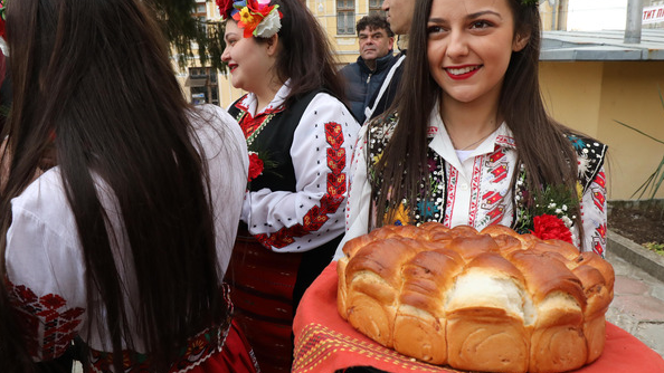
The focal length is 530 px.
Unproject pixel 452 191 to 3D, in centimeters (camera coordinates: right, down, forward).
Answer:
(39, 1, 176)

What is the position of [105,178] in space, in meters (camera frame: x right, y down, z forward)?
(-0.52, -0.02, 1.15)

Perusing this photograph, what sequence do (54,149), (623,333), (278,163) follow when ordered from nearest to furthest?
(54,149) → (623,333) → (278,163)

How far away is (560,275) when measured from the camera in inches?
49.1

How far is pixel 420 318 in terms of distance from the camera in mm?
1226

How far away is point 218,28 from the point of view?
7.38m

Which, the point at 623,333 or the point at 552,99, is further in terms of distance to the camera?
the point at 552,99

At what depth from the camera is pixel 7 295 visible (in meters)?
1.15

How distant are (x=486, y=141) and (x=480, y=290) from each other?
71cm

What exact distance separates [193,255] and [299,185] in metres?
1.11

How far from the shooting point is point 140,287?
1.27 meters

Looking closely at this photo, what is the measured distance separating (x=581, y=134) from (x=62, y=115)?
160 cm

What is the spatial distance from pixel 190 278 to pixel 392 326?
1.76ft

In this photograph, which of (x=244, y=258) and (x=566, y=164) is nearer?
(x=566, y=164)

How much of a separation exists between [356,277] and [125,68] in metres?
0.79

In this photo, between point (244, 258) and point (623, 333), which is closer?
point (623, 333)

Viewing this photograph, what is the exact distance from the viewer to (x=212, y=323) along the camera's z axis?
1.55 metres

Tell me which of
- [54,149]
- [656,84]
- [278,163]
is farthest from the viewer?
[656,84]

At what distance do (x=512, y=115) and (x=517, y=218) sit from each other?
0.35 meters

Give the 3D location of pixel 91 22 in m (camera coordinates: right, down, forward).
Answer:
(-0.58, -0.40, 1.21)

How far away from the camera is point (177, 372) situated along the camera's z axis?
1.49 m

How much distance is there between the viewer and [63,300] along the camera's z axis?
120 centimetres

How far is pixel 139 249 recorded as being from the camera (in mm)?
1220
